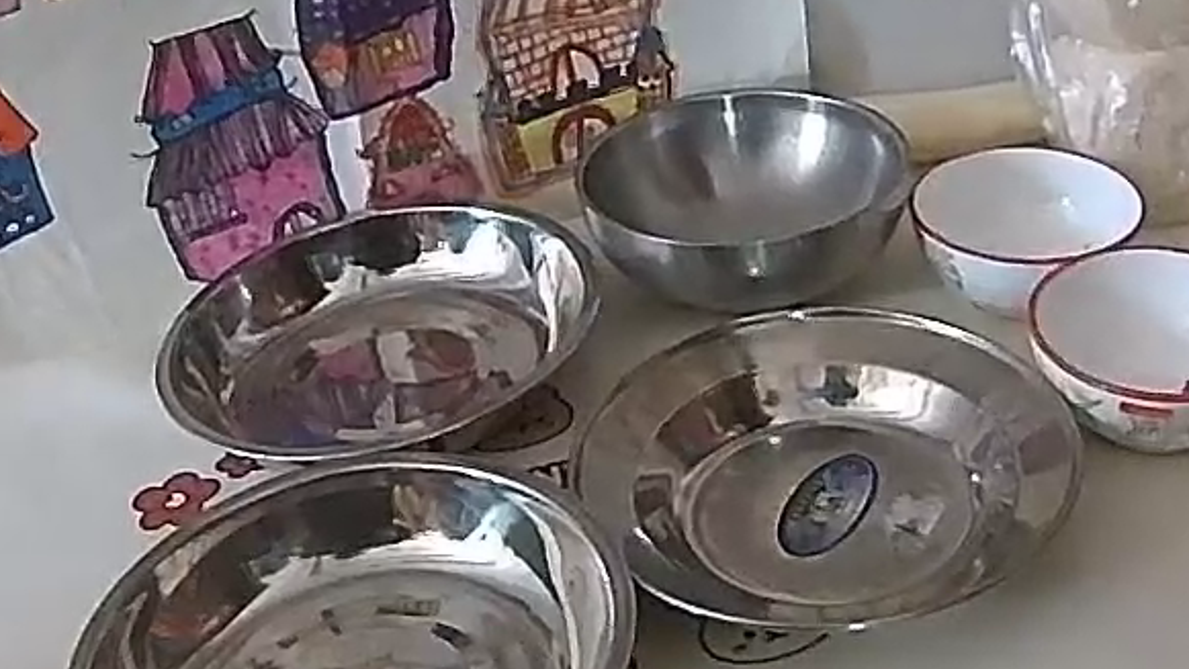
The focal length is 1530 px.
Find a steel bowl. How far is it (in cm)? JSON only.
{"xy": [750, 193], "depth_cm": 58.6}
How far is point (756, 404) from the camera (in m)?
0.519
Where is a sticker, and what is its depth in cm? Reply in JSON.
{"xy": [840, 481], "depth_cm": 49.7}
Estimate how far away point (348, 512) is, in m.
0.477
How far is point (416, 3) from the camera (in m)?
0.572
